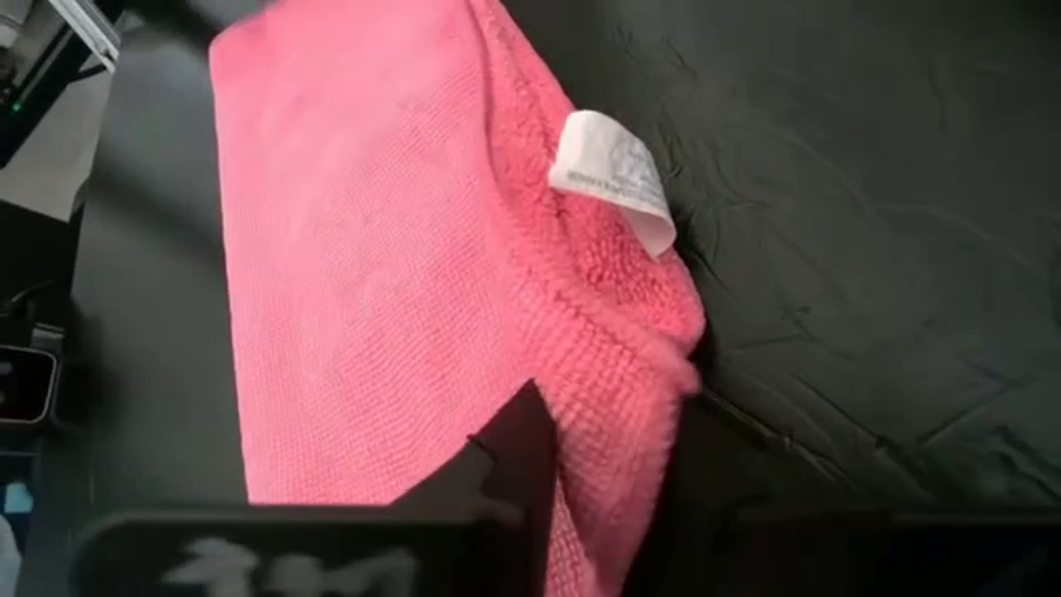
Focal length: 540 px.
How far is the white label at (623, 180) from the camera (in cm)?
11.6
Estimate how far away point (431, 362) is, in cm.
14.1
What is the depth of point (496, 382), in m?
0.12
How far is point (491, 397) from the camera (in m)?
0.13
